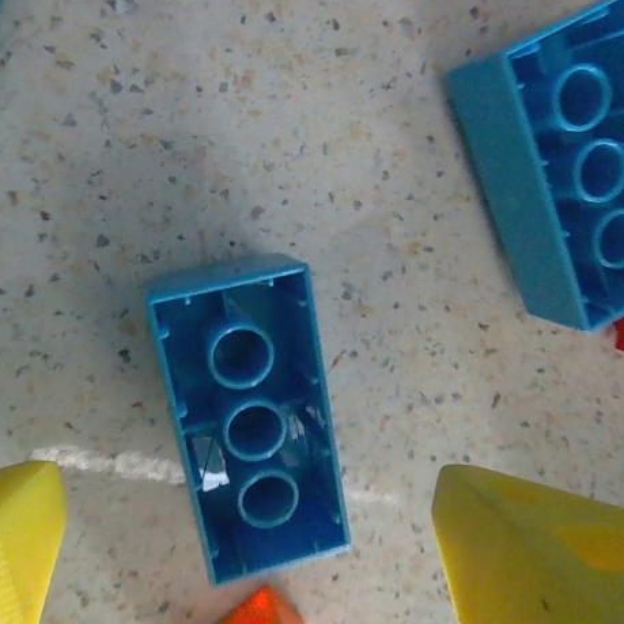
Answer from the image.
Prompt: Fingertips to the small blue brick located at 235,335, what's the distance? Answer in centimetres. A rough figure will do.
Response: 3

